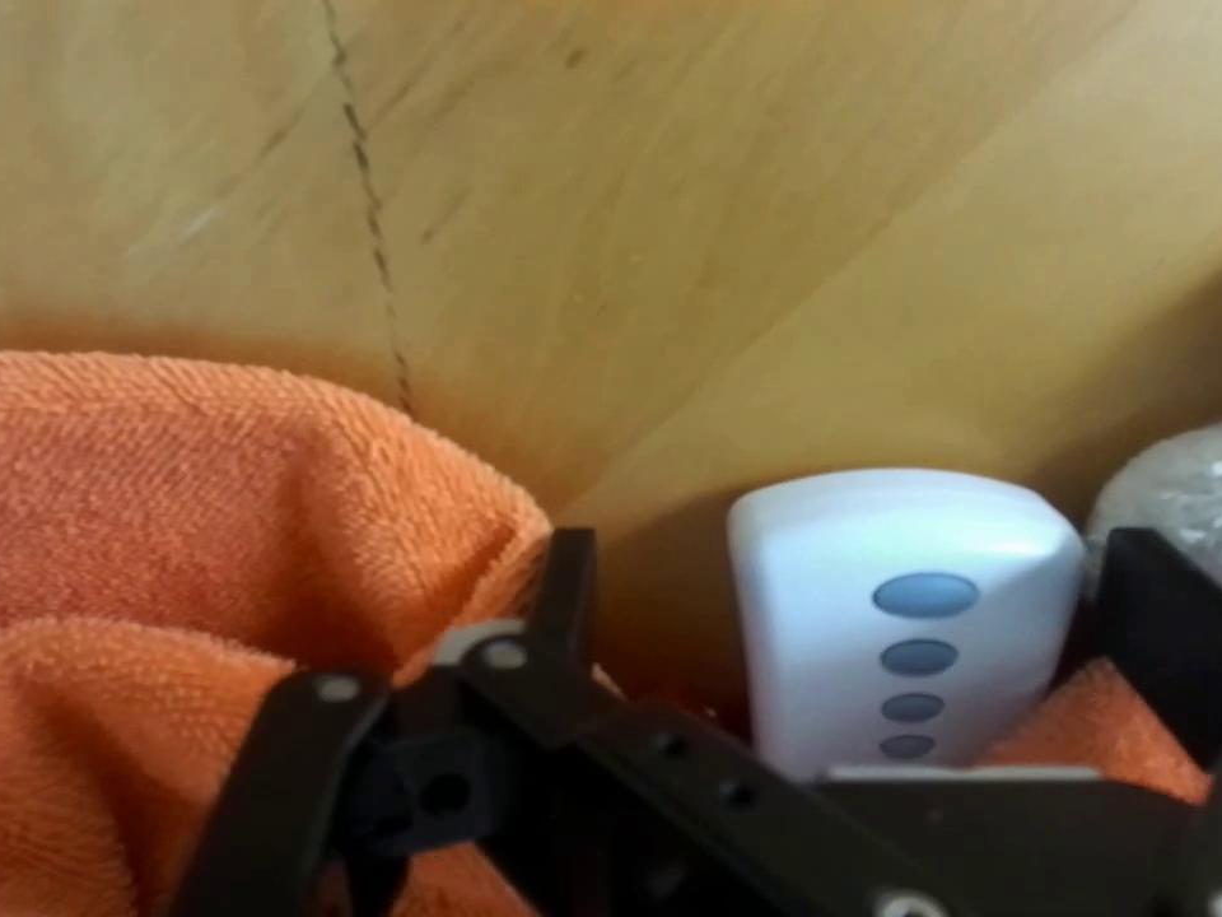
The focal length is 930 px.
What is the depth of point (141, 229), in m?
0.150
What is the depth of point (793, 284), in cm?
15.9
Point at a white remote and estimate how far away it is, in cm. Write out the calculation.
Pixel: (908, 625)
Edges: (743, 632), (1076, 602)
Size in pixels = √((1076 − 743)² + (632 − 602)²) = 334 px
Actual size ≈ 5.7 cm
Distance = focal length × actual size ÷ size in pixels = 930 × 5.7 ÷ 334 = 15.9 cm
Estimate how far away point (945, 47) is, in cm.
14.4
